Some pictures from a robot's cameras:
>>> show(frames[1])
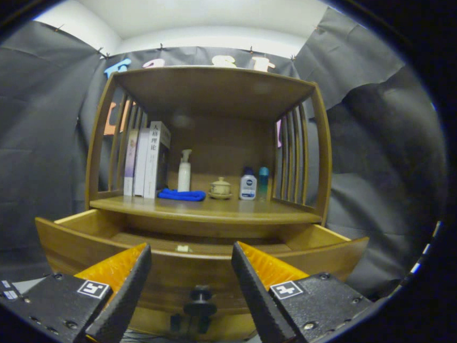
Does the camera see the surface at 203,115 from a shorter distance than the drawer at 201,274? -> no
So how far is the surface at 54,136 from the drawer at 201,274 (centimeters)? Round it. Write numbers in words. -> one hundred seventeen centimetres
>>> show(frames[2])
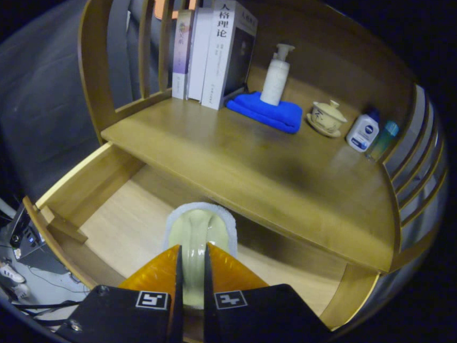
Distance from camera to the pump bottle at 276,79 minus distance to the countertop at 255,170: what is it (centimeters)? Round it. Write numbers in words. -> eleven centimetres
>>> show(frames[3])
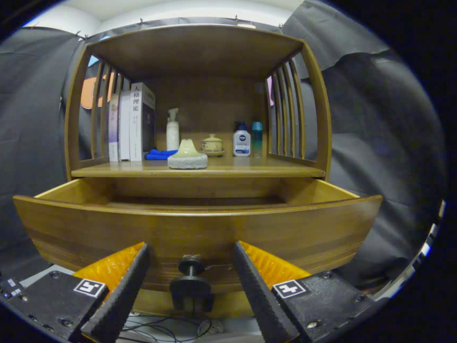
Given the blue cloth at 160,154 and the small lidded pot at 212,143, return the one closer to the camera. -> the blue cloth
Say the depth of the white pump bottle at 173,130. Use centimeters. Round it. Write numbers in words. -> fifty-three centimetres
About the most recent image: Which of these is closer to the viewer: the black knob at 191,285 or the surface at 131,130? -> the black knob at 191,285
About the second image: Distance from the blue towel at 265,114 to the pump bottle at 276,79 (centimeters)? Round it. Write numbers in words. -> eleven centimetres
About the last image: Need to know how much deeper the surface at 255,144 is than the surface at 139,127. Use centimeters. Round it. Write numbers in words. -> seventeen centimetres
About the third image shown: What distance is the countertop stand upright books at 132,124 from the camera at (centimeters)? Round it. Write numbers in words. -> forty-one centimetres
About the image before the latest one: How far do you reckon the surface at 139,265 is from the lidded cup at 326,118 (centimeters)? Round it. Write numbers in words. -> forty-three centimetres
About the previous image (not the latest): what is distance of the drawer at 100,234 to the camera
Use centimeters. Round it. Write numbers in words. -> nineteen centimetres
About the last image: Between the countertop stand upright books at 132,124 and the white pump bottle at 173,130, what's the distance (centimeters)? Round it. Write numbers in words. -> fifteen centimetres
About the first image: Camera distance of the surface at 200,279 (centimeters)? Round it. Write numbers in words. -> fifteen centimetres
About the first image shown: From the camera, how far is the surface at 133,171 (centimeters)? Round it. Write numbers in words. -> forty-five centimetres
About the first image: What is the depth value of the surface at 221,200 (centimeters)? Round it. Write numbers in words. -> fifty-four centimetres
